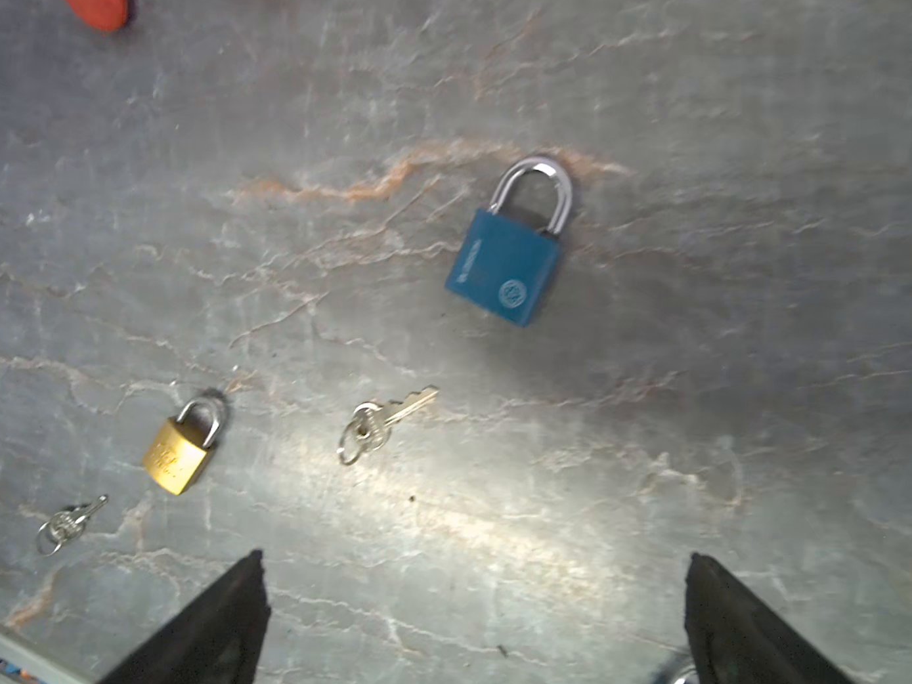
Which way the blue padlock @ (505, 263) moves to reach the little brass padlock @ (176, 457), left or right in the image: left.
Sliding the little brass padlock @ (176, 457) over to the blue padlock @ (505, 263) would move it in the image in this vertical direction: up.
